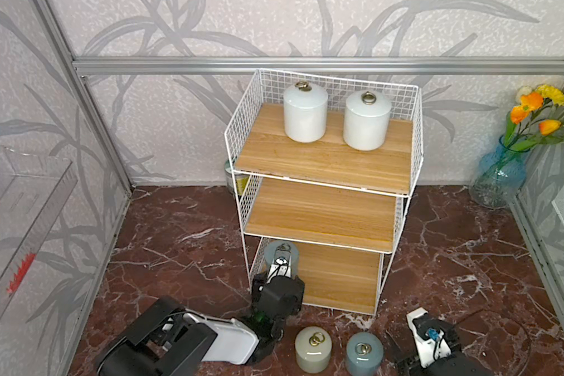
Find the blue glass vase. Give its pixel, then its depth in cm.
(500, 177), 111.0 cm
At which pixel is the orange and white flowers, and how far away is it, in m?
(542, 114), 1.038 m
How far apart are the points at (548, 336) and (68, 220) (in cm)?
115.3
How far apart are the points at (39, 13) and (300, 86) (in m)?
0.601
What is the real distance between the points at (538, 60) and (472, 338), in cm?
66.8
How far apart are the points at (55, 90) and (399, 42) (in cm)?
79.5
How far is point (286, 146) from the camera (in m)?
0.721
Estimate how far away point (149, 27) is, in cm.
91.1
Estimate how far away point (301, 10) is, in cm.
89.1
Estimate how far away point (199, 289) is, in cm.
101.7
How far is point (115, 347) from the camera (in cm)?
49.8
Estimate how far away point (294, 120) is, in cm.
69.8
